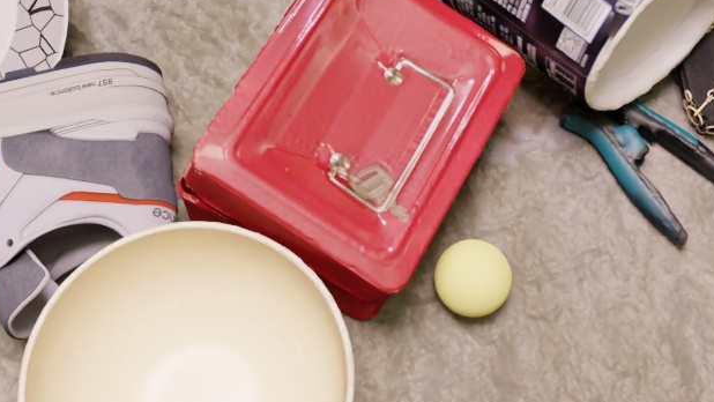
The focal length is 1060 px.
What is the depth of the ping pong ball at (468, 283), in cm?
55.1
